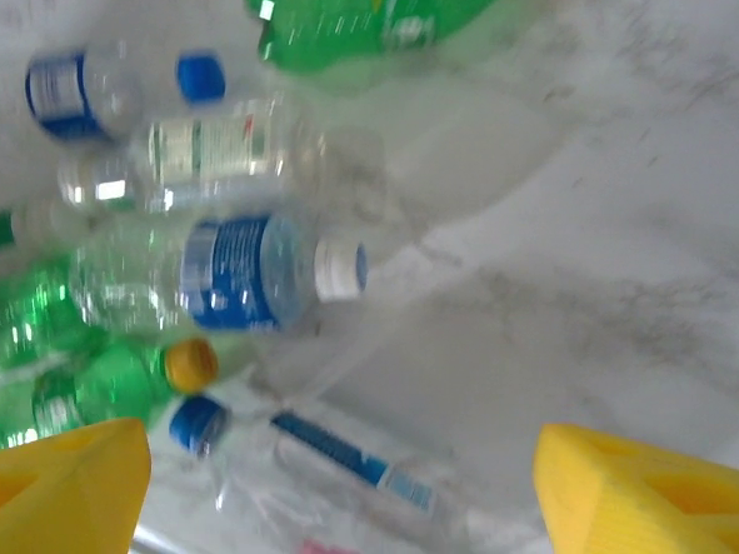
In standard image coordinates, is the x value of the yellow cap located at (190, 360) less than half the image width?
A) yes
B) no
A)
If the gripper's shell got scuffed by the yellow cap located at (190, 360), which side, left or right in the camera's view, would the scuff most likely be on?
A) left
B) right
A)
